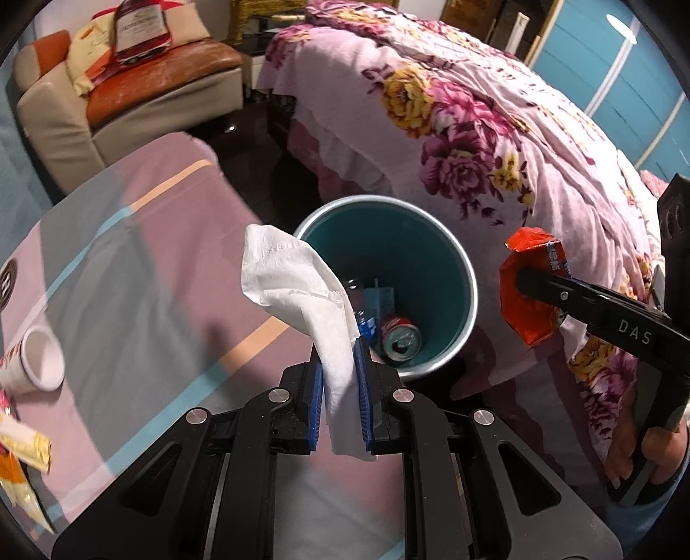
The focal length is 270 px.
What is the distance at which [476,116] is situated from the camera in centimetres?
28.8

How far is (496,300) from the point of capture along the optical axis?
1.163ft

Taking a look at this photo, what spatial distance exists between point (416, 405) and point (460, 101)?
1.334ft

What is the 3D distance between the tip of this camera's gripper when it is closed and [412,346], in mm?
261

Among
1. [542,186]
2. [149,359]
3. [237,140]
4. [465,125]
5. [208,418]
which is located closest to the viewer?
[208,418]

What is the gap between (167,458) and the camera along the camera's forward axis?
4.9 cm

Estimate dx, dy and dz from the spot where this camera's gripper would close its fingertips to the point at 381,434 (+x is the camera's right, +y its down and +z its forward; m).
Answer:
(0.013, 0.009, -0.065)

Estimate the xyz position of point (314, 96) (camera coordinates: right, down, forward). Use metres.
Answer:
(-0.048, -0.390, 0.461)

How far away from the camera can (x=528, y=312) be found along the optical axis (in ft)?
0.475

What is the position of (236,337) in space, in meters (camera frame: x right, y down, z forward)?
(-0.076, 0.043, 0.188)

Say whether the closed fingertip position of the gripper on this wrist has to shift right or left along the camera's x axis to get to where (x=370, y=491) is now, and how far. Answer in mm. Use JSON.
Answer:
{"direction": "right", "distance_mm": 25}

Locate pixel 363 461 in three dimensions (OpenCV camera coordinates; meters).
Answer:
(0.019, 0.132, 0.160)

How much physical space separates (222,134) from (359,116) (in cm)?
95.4

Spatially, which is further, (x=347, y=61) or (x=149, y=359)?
(x=347, y=61)

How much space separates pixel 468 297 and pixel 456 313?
2.9 cm

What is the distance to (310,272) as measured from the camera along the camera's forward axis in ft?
0.455

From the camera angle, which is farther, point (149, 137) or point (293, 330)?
point (149, 137)

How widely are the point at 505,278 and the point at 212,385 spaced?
22.0cm

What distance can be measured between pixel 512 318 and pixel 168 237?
0.974ft

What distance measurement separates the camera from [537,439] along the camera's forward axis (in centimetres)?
36.5

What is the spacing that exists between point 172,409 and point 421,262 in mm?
370

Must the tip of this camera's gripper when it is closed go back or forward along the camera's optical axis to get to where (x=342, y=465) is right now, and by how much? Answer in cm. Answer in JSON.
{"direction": "forward", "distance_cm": 2.7}

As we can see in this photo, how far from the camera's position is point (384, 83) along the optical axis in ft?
1.116

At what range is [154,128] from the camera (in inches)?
27.73

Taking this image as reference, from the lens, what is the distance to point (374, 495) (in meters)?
0.148

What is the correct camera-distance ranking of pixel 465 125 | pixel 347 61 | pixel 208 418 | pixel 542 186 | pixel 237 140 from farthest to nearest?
pixel 237 140 > pixel 347 61 > pixel 465 125 > pixel 542 186 > pixel 208 418

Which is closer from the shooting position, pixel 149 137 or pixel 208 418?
pixel 208 418
